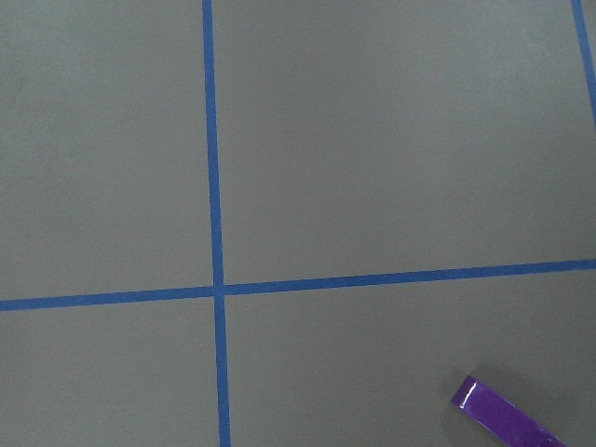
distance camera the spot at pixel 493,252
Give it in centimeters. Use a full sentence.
From the look of it, the spot at pixel 493,252 is 42.4 centimetres from the camera.
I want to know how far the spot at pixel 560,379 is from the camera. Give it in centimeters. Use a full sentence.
From the look of it, the spot at pixel 560,379 is 40.9 centimetres from the camera.
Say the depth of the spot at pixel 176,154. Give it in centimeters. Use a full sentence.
From where the picture was taken, the spot at pixel 176,154 is about 43.4 centimetres away.
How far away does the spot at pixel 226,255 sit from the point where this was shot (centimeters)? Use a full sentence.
The camera depth at the spot at pixel 226,255 is 42.0 centimetres.
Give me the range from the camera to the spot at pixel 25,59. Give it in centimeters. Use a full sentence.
The camera depth at the spot at pixel 25,59 is 44.6 centimetres.
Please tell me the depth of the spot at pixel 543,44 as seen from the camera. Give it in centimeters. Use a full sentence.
The distance from the camera to the spot at pixel 543,44 is 45.7 centimetres.
